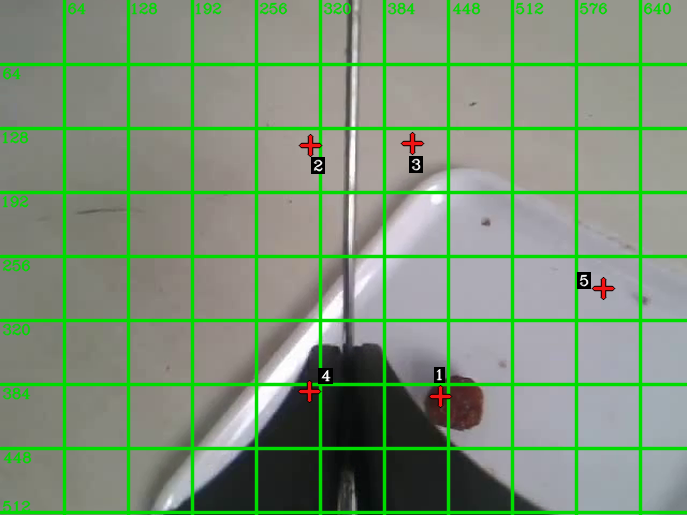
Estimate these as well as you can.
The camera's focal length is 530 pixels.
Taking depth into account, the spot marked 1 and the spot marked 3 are 0.16 metres apart.
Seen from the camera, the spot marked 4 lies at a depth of 0.09 metres.
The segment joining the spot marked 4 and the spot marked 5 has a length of 0.20 metres.
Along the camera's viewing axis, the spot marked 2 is 0.36 metres out.
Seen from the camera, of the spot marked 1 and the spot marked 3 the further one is the spot marked 3.
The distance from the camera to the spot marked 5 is 0.25 metres.
